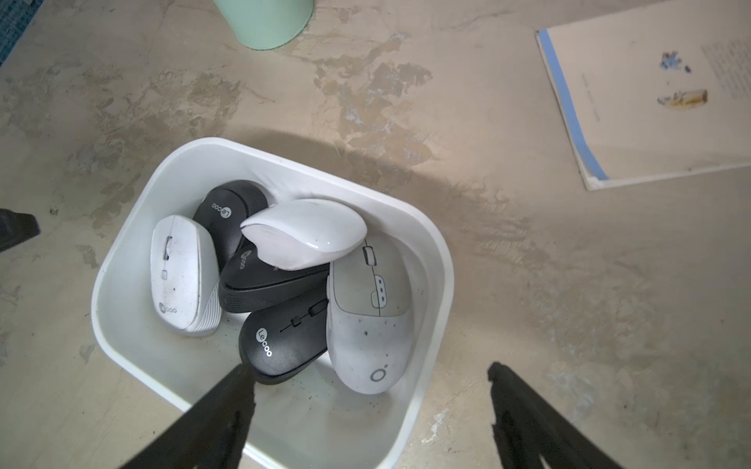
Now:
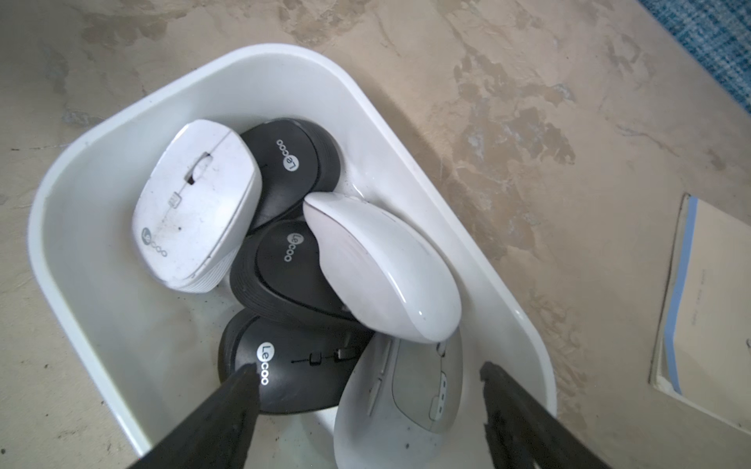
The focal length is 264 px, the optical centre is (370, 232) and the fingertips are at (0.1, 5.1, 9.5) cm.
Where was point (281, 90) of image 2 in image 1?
[198, 174]
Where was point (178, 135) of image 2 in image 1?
[152, 238]
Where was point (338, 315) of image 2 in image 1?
[289, 280]
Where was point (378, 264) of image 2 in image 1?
[282, 230]
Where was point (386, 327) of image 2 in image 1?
[303, 262]
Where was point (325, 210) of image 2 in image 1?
[248, 223]
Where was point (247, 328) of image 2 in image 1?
[246, 328]
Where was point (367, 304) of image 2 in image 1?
[287, 257]
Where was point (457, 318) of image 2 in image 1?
[360, 232]
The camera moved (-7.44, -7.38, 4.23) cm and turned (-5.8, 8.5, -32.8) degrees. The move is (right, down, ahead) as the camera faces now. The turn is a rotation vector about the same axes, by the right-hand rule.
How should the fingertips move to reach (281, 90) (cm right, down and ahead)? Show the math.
Match in image 1: (198, 174)
Lens distortion: small
Without the rotation = (198, 174) rotated by (5.8, -8.5, 32.8) degrees = (207, 28)
Shift in x = 207 − 281 = -74 px
Pixels from centre = 207 − 370 = -163 px
Depth = (focal length × move right − pixels from centre × move ahead) ÷ shift = (264 × (-7.44) − (-163) × 4.23) ÷ (-74) = (-1964.16 − (-689.49)) ÷ (-74) = -1274.67 ÷ (-74) = 17.2 cm
Right of the camera ≈ -5.8 cm
Down from the camera ≈ -8.6 cm
Offset = (right, down, depth) − fingertips = (-5.8, -8.6, 17.2) − (0.1, 5.1, 9.5) = (-5.9, -13.7, 7.7) cm
Between the fingers? no
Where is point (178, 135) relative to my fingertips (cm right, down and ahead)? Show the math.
Match in image 1: (152, 238)
Lens distortion: small, but non-square pixels can throw off triangulation
Estimated depth ≈ 14.5 cm
Right of the camera ≈ -10.6 cm
Down from the camera ≈ -5.0 cm
Offset = (right, down, depth) − fingertips = (-10.6, -5.0, 14.5) − (0.1, 5.1, 9.5) = (-10.7, -10.1, 5.0) cm
Between the fingers? no
